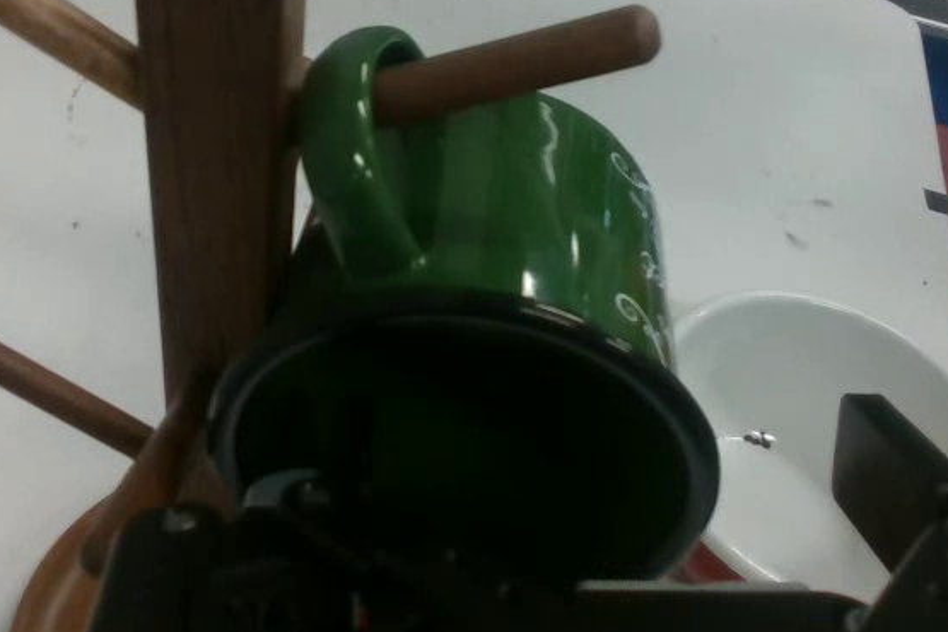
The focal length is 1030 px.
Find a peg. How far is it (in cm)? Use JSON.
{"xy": [520, 64], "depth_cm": 15.9}
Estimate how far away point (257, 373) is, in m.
0.17
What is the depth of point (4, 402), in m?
0.44
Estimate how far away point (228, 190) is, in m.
0.18
